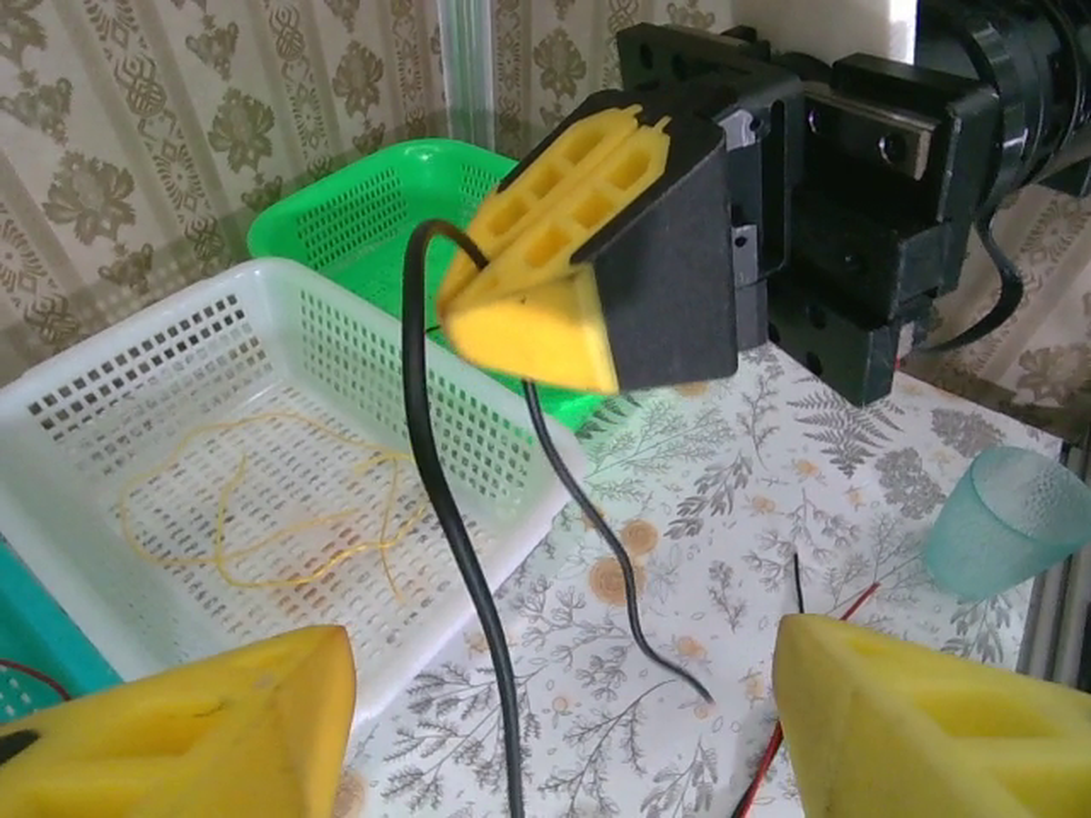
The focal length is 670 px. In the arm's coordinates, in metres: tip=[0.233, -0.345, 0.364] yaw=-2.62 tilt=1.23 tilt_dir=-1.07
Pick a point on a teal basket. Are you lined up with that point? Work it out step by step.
Teal basket: pixel (40, 638)
Spot straight below the gripper: below the image
Offset right in the image ≈ -0.256 m
Offset up in the image ≈ 0.114 m
Image right, in the arm's axes = (cos(yaw), sin(yaw)) = (cos(-2.62), sin(-2.62)) = (-0.867, -0.498)
Image up, in the arm's axes = (-sin(yaw), cos(yaw)) = (0.498, -0.867)
Move = offset right × image right + offset up × image up = -0.256 × (-0.867, -0.498) + 0.114 × (0.498, -0.867) = (0.279, 0.029) m
Goal = tip + move = (0.233, -0.345) + (0.279, 0.029) = (0.512, -0.316) m
Distance to move = √(0.279² + 0.029²) = 0.281 m
Lined up (within 0.02 m)? 0.281 ≥ 0.02, so no
